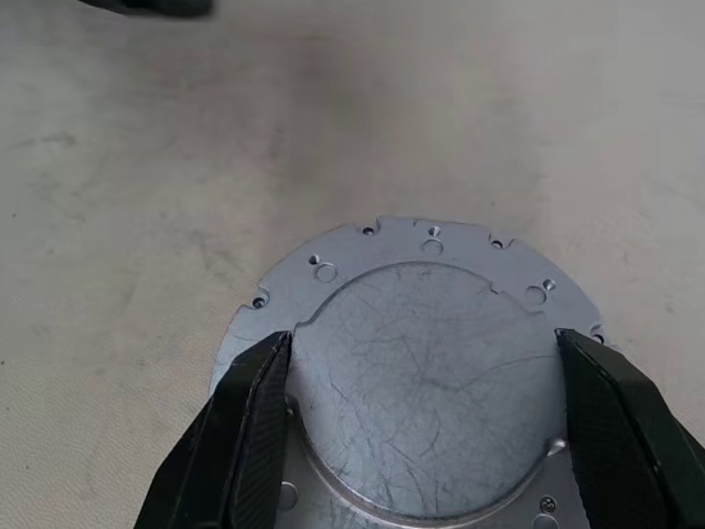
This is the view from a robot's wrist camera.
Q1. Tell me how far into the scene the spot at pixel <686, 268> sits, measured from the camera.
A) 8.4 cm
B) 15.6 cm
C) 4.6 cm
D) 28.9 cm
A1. B

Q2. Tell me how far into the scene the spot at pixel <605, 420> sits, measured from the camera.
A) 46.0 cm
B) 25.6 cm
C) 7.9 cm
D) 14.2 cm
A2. C

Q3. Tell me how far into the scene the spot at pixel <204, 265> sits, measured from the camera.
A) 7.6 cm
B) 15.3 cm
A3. B

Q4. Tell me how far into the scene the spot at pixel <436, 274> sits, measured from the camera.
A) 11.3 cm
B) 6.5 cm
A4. A

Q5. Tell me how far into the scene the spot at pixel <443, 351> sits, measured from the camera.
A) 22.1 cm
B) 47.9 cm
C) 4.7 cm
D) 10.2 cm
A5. D

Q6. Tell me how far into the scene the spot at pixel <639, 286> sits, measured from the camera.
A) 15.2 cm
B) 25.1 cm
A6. A

